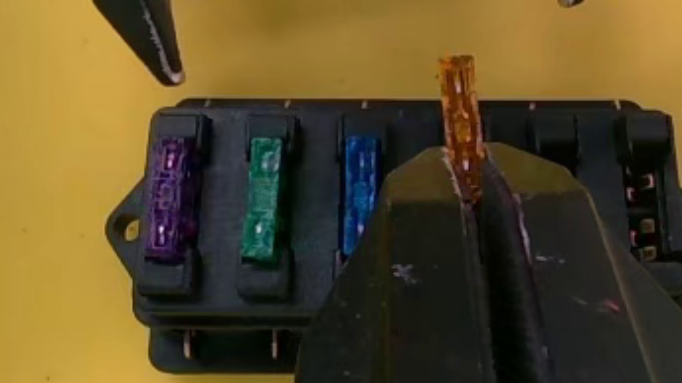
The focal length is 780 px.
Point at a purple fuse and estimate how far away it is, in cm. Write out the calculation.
Location: (170, 214)
Edges: (169, 262), (174, 137)
Size in pixels = √((174 − 169)² + (262 − 137)²) = 125 px
Actual size ≈ 2.2 cm
Distance = focal length × actual size / size in pixels = 780 × 2.2 / 125 = 13.7 cm
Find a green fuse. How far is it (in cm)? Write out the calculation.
Location: (267, 180)
Edges: (259, 261), (268, 139)
Size in pixels = √((268 − 259)² + (261 − 139)²) = 122 px
Actual size ≈ 2.2 cm
Distance = focal length × actual size / size in pixels = 780 × 2.2 / 122 = 14.1 cm
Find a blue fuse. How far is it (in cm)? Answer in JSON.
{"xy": [360, 147], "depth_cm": 13.9}
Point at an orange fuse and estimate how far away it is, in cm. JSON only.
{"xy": [465, 145], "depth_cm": 9.3}
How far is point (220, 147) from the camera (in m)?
0.143
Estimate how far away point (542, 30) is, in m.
0.167
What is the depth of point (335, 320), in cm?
6.6
